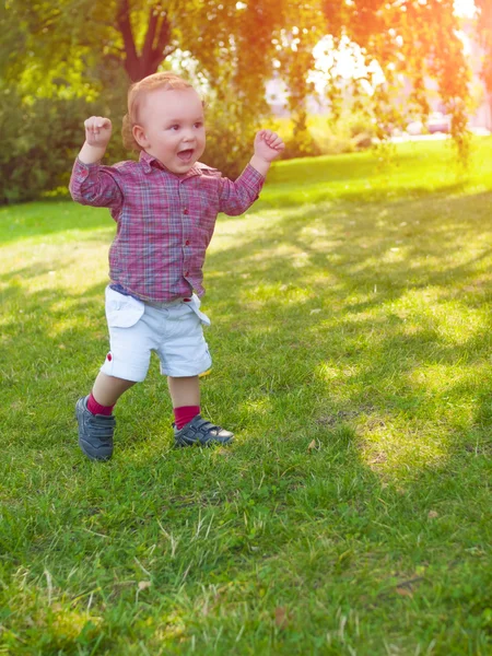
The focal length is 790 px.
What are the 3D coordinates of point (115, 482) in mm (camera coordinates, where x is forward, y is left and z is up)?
(2928, 483, -572)

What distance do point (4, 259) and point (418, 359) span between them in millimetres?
6992

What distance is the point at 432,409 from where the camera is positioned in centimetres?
336

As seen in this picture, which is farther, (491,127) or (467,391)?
(491,127)

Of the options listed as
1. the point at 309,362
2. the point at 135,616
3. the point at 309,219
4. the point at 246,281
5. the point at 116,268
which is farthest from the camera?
the point at 309,219

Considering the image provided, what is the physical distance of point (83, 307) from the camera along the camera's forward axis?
6266mm

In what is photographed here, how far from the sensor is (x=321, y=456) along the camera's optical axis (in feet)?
9.84

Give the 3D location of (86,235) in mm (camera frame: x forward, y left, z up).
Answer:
(12000, 2410, 1400)

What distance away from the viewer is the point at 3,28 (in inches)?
600

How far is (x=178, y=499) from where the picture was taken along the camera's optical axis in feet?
9.19

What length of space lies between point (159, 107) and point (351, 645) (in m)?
2.06

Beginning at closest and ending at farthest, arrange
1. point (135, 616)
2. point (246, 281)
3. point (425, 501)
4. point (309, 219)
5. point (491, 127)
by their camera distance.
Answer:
point (135, 616) → point (425, 501) → point (246, 281) → point (309, 219) → point (491, 127)

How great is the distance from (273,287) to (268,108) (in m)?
6.87

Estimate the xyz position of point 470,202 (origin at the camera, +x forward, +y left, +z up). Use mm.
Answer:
(11055, -3136, 1747)

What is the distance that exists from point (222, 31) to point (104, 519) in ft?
32.6

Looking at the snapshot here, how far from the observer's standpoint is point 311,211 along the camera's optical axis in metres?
12.5

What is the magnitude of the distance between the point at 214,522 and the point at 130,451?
31.8 inches

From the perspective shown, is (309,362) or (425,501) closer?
(425,501)

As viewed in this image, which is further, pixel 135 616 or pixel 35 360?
pixel 35 360

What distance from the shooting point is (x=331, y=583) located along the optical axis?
2.14 m

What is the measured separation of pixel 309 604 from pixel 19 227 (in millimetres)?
13626

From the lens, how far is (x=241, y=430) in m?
3.41

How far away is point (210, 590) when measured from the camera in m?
2.16
